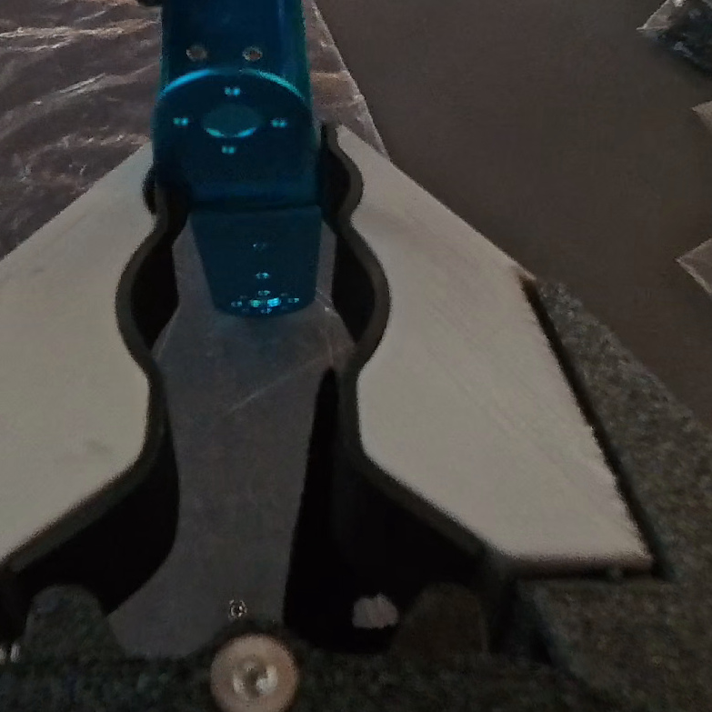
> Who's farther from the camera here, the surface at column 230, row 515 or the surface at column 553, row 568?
the surface at column 230, row 515
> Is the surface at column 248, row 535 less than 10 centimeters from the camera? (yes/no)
no
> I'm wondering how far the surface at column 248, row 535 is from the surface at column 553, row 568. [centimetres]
approx. 11.8 centimeters
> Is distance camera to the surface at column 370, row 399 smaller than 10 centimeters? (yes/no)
yes
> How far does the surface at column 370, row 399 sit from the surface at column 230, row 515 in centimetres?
approx. 10.7 centimeters
